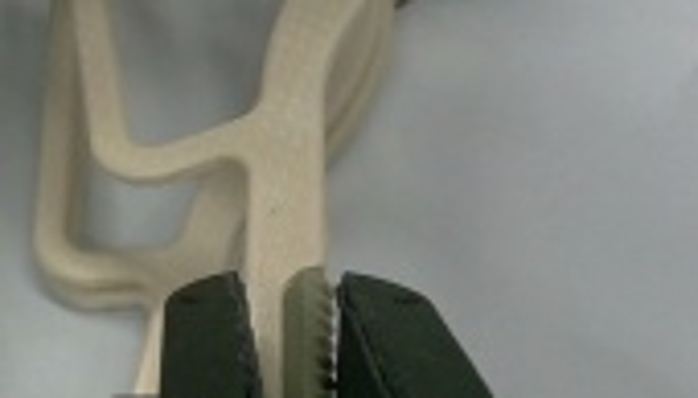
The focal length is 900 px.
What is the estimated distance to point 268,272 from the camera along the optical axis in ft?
0.323

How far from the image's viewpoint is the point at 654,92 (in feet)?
0.642

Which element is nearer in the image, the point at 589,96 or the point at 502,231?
the point at 502,231

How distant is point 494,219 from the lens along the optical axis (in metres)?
0.175

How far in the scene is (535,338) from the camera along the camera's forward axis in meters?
0.162

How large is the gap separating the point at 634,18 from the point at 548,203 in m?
0.054

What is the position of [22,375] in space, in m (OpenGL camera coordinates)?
(-0.058, -0.031, -0.150)

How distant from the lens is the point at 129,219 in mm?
170

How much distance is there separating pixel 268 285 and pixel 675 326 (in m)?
0.095

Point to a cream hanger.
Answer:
(305, 129)

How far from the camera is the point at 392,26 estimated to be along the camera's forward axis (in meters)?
0.201

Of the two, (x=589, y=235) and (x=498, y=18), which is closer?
(x=589, y=235)

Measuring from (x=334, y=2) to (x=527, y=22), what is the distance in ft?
0.280

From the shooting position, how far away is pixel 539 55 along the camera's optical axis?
20.0 centimetres

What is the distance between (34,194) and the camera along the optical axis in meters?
0.172

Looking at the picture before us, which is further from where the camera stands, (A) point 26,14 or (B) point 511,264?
(A) point 26,14

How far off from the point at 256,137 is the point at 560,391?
0.076m

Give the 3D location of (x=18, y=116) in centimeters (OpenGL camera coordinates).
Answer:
(-7.0, 1.8, -18.3)
